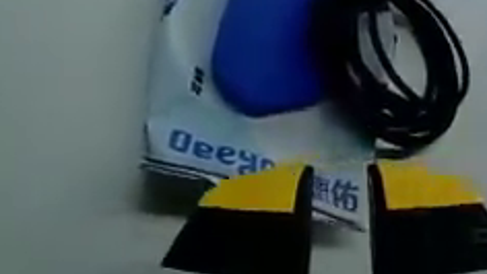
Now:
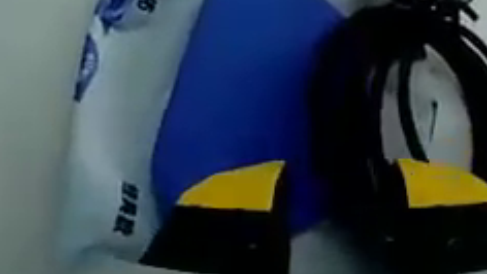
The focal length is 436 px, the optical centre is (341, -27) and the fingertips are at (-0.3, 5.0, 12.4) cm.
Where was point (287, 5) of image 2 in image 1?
out of view
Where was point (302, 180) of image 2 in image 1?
[306, 77]
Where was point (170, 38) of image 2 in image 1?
out of view
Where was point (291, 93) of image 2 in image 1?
[298, 25]
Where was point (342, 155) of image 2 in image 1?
[332, 59]
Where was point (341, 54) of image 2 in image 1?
out of view
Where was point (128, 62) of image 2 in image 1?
[195, 0]
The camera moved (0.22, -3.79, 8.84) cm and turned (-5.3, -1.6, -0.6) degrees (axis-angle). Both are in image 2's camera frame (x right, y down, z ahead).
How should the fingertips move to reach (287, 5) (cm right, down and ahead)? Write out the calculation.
Same point in image 1: out of view, so can't triangulate
Depth by eye ≈ 16.7 cm
Right of the camera = (x − centre x) × depth / focal length = (287 − 341) × 16.7 / 436 = -2.1 cm
Down from the camera = (y − centre y) × depth / focal length = (5 − (-27)) × 16.7 / 436 = 1.2 cm
From the fingertips = (right, down, depth) − fingertips = (-2.1, 1.2, 16.7) − (-0.3, 5.0, 12.4) = (-1.8, -3.8, 4.3) cm
Would closing now pinch that exact spot? no
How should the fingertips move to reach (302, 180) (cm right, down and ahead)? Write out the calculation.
Same point in image 1: (306, 77)
Lens distortion: too large to triangulate
Depth by eye ≈ 13.2 cm
Right of the camera ≈ -1.3 cm
Down from the camera ≈ 6.8 cm
From the fingertips = (right, down, depth) − fingertips = (-1.3, 6.8, 13.2) − (-0.3, 5.0, 12.4) = (-1.0, 1.8, 0.8) cm
Would closing now pinch that exact spot? maybe
